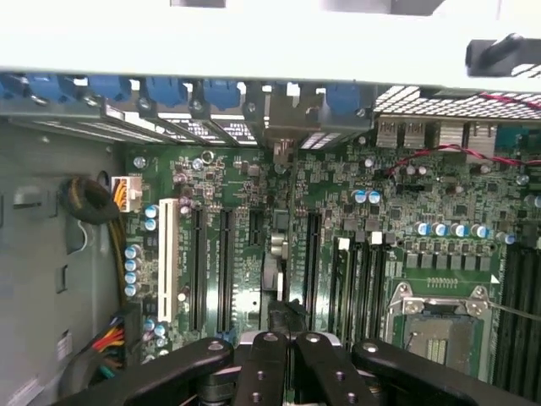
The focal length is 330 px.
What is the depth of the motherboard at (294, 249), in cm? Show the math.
Physical size ≈ 27.3 cm
Endpoints: (126, 239), (504, 263)
Size in pixels = √((504 − 126)² + (263 − 239)²) = 379 px
Distance from the camera = focal length × physical size / size in pixels = 330 × 27.3 / 379 = 23.8 cm
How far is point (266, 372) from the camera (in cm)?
8.5
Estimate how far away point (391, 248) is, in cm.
22.5
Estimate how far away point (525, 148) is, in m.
0.228
